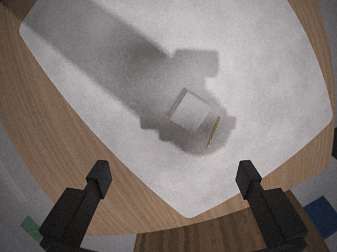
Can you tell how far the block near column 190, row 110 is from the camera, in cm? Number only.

19

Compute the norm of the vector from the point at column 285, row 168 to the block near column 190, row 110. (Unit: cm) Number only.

23

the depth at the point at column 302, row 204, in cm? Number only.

135

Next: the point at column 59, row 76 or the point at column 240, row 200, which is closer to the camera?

point at column 59, row 76

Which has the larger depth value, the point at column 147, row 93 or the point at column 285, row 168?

point at column 285, row 168

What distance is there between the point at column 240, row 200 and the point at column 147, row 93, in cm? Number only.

26

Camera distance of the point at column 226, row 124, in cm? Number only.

23

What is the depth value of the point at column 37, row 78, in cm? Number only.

21

